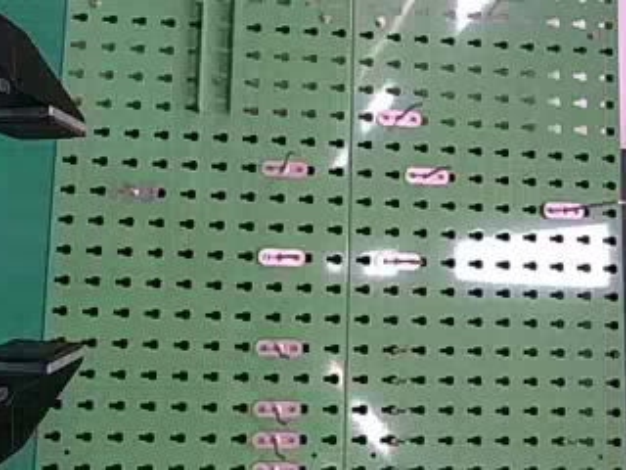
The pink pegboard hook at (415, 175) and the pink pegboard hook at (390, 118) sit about 11.7 cm from each other.
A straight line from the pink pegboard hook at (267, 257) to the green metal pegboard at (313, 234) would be 9.6 cm long.
